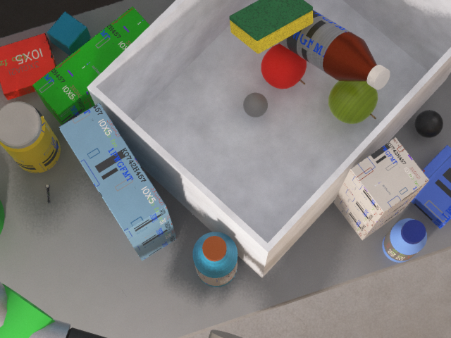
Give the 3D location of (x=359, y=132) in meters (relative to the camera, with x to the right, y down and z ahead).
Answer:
(0.194, -0.054, 1.337)

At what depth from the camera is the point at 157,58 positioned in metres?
1.231

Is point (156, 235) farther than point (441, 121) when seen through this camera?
No

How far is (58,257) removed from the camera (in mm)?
1297

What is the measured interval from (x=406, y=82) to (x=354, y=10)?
0.442 ft

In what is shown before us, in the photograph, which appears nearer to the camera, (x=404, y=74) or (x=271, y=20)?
(x=271, y=20)

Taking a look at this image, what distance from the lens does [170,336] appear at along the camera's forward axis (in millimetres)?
1269

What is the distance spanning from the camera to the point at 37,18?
1.710 meters

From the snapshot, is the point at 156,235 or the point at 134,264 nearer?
the point at 156,235

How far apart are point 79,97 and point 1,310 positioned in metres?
0.322

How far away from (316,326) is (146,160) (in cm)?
99.5

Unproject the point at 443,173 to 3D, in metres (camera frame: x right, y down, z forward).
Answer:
(0.306, 0.006, 1.295)

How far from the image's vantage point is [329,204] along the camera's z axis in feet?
4.264

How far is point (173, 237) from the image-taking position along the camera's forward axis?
128.0 centimetres

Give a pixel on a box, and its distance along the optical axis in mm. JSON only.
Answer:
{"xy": [379, 188], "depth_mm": 1122}

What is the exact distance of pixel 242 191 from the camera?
4.319 ft

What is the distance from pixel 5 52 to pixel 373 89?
21.02 inches

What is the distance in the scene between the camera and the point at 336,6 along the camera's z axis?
1387 millimetres
